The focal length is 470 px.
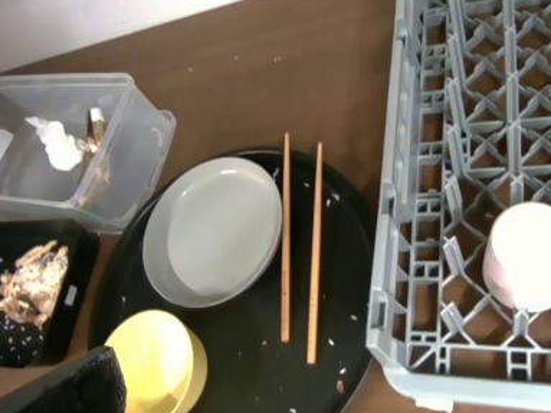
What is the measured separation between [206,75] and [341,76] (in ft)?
0.72

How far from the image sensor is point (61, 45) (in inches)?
34.99

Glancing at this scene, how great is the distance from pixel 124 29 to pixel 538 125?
2.273 ft

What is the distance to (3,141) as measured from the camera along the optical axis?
0.80 meters

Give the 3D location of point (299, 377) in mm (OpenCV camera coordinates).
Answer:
(25, 169, 462)

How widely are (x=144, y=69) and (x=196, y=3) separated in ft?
0.44

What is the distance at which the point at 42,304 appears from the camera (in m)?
0.65

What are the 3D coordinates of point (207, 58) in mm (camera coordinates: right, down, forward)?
(-100, -225, 728)

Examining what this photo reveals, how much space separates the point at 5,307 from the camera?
0.69 metres

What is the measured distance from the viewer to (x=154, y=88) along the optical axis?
75.1 centimetres

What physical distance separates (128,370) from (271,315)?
0.16 metres

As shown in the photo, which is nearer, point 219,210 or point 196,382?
point 196,382

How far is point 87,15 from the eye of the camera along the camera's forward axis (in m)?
0.82

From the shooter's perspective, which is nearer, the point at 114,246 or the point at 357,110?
the point at 357,110

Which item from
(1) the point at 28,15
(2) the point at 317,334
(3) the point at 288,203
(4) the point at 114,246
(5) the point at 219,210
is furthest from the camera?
(1) the point at 28,15

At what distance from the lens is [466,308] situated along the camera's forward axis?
1.347 ft

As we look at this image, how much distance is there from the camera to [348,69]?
602mm

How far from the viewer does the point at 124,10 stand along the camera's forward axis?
799 mm

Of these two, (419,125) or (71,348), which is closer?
(419,125)

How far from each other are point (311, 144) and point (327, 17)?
8.24 inches

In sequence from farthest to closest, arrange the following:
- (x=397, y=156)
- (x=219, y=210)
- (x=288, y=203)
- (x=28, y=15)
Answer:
(x=28, y=15) → (x=219, y=210) → (x=288, y=203) → (x=397, y=156)

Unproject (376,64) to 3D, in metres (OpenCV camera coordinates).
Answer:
(0.130, -0.183, 0.587)

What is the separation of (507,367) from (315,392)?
0.18m
